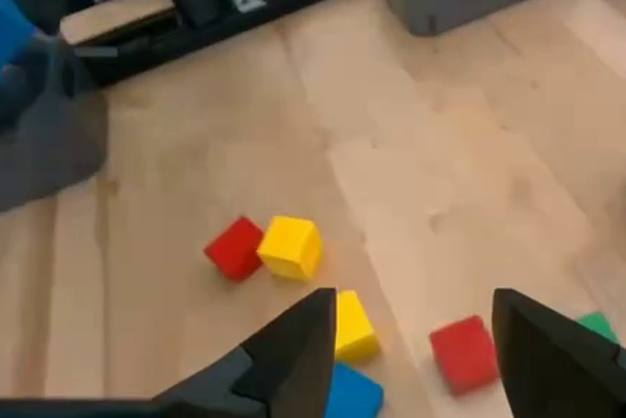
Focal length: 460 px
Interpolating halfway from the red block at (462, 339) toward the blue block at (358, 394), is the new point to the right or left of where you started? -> Left.
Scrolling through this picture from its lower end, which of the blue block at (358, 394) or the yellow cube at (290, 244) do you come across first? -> The blue block.
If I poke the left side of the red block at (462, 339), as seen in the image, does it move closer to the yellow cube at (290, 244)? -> No.
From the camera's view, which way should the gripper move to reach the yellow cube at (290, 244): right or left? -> Left.
